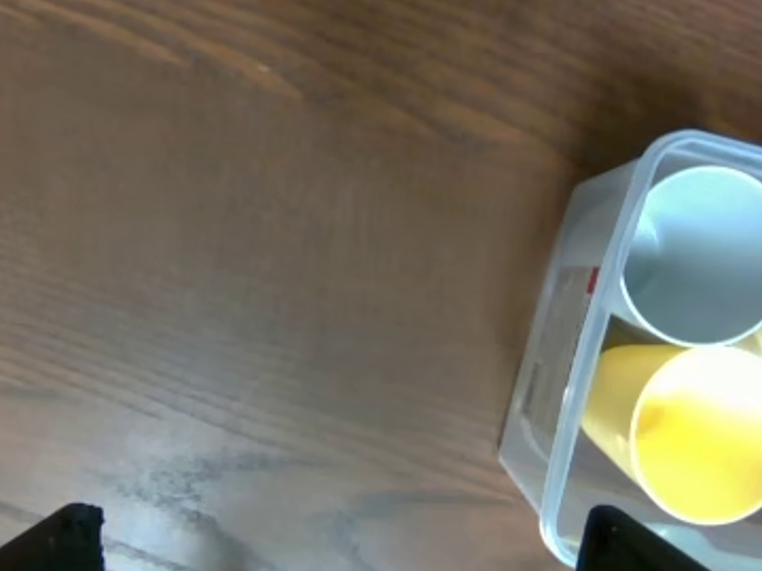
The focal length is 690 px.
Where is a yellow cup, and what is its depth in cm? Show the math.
Pixel: (691, 413)
Endpoints: (687, 521), (692, 349)
Size in pixels = sqrt((692 - 687)**2 + (521 - 349)**2) = 172 px
Physical size ~ 7.4 cm
Distance = focal length * physical size / size in pixels = 690 * 7.4 / 172 = 29.7 cm
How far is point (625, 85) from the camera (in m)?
0.367
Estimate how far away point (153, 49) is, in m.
0.348
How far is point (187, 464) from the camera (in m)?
0.364
